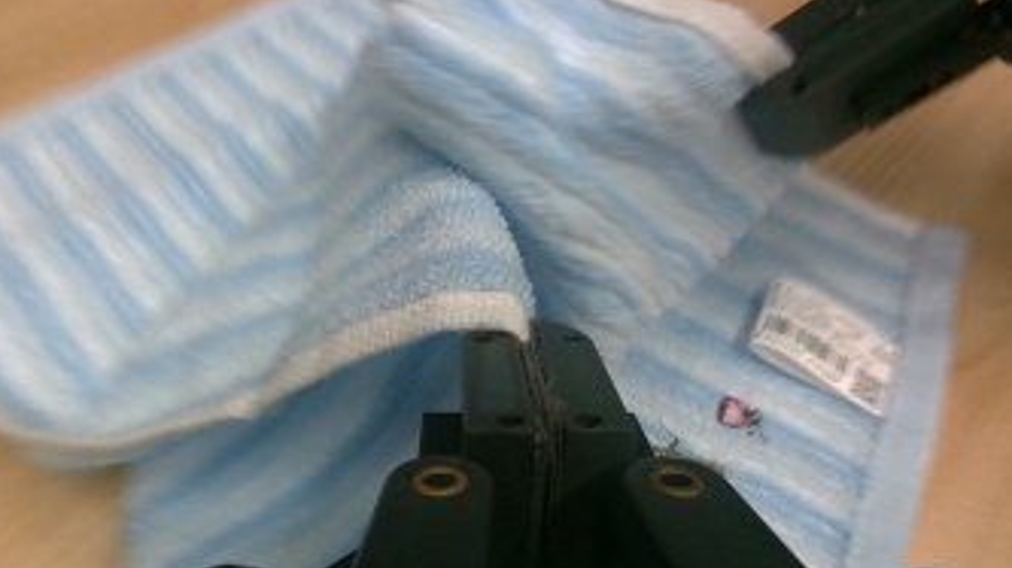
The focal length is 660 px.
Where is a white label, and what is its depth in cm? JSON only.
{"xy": [825, 344], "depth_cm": 18.8}
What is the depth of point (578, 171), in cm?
14.3
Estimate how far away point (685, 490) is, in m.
0.072
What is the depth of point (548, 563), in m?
0.081
